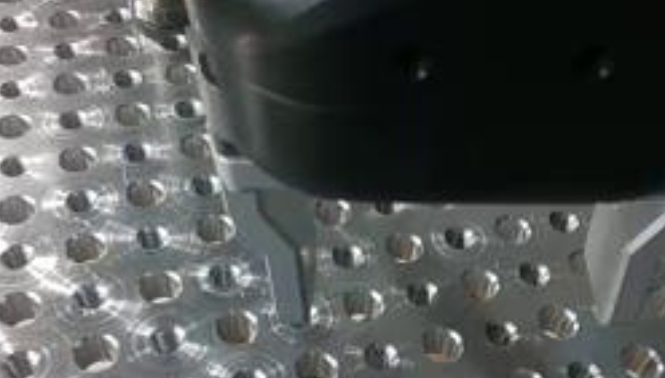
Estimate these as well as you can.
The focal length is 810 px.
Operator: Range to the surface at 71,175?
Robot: 20.4 cm
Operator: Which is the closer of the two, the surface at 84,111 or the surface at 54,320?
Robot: The surface at 54,320
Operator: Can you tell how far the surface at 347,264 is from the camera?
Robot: 19.0 cm
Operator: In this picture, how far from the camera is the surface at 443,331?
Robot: 17.8 cm
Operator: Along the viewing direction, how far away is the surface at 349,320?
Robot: 17.9 cm
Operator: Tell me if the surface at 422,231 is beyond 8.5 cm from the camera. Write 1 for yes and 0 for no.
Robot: 1
